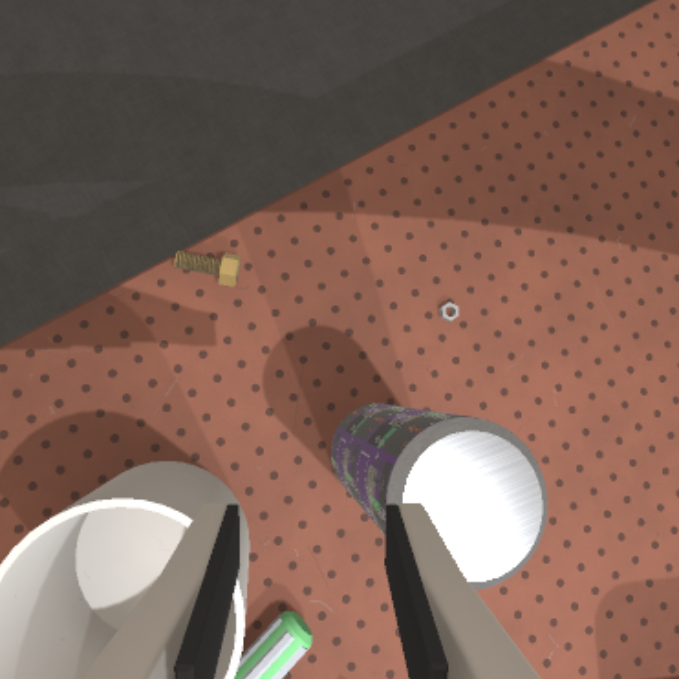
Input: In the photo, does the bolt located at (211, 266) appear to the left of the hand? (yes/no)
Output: yes
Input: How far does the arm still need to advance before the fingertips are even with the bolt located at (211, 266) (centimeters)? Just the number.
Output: 18.3
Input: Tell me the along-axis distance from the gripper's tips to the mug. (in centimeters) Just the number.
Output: 13.9
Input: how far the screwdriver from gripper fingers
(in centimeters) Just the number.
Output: 19.2
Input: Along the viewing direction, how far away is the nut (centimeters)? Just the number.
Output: 30.2
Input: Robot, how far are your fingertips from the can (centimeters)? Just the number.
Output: 6.7
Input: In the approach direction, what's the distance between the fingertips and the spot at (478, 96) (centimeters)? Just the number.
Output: 24.4
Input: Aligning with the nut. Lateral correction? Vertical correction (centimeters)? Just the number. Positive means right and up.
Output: 8.3, 1.8
